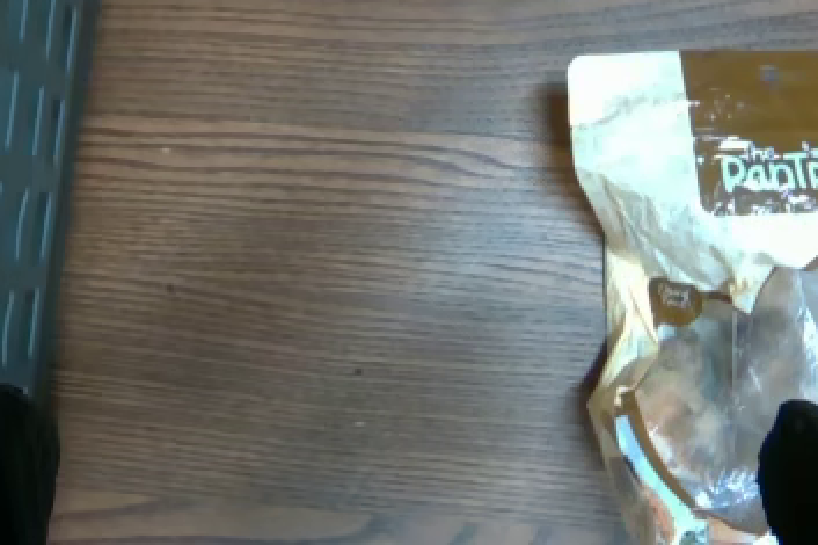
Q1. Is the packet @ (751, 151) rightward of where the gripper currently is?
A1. yes

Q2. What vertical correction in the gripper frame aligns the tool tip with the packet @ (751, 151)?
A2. It's 43 mm down.

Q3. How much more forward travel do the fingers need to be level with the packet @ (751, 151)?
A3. The packet @ (751, 151): 178 mm.

